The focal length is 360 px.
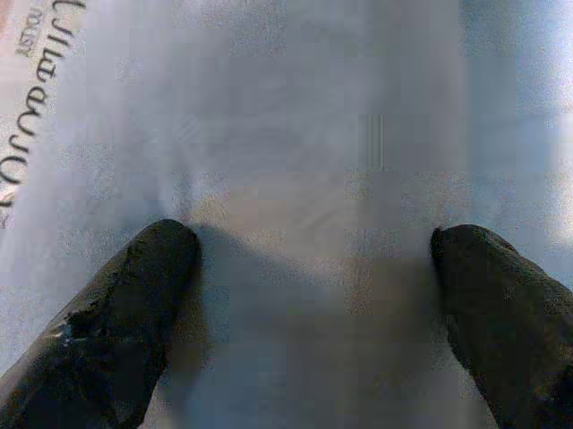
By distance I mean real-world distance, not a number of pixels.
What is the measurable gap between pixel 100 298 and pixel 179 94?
65 millimetres

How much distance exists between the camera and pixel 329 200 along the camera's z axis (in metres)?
0.096

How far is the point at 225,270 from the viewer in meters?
0.097

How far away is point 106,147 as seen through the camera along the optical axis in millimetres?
101

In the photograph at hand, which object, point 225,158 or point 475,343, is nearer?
point 475,343

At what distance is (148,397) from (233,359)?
2.3cm

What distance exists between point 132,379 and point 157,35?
0.309 feet

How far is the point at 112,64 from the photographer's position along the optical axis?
0.110 metres

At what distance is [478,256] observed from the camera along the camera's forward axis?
0.273 ft

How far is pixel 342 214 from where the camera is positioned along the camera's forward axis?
95mm

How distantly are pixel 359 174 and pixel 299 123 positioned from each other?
0.024 meters

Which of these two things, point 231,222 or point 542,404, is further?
point 231,222

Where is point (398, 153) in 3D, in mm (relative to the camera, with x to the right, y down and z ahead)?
(31, -16, 100)

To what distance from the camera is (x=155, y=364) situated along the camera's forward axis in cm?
7.3

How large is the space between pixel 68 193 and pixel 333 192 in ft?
0.235

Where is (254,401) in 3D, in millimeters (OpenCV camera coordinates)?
(-7, 46, 88)

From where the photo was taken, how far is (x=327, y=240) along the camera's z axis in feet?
0.310

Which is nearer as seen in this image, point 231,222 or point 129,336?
point 129,336

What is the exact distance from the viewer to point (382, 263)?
0.095 metres

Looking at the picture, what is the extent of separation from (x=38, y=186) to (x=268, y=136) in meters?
0.064

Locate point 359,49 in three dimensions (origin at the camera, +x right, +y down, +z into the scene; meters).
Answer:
(0.022, -0.047, 0.106)
